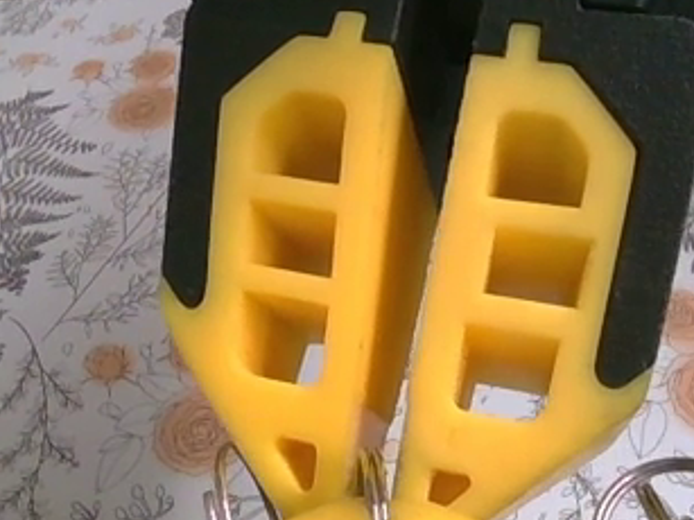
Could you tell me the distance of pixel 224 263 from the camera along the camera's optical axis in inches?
4.17

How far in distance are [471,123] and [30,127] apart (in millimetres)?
442

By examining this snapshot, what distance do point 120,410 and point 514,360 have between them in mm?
284

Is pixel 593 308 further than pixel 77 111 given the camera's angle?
No

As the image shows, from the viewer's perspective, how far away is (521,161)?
0.340ft

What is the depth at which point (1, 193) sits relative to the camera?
1.496 feet

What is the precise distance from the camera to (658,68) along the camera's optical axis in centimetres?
9.3

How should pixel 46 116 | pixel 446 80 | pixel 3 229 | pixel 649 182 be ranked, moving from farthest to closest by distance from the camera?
pixel 46 116, pixel 3 229, pixel 446 80, pixel 649 182

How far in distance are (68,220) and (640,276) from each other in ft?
1.262

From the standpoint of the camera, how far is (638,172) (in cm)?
9.4

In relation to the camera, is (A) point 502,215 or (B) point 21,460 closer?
(A) point 502,215

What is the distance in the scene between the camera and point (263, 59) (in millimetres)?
105

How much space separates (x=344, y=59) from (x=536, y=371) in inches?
1.71

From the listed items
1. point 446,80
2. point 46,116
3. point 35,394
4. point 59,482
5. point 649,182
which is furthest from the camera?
point 46,116

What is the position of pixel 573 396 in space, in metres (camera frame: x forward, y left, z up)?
(0.096, -0.025, -0.015)

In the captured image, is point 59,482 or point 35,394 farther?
point 35,394

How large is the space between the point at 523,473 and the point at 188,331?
0.139 feet

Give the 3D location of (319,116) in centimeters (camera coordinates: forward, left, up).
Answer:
(10.8, 0.3, 1.8)

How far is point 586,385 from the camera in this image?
9.6cm

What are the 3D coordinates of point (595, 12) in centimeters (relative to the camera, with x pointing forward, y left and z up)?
(9.5, -2.7, 2.7)

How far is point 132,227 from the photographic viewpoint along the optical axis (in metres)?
0.432

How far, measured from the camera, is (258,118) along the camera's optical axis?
105mm
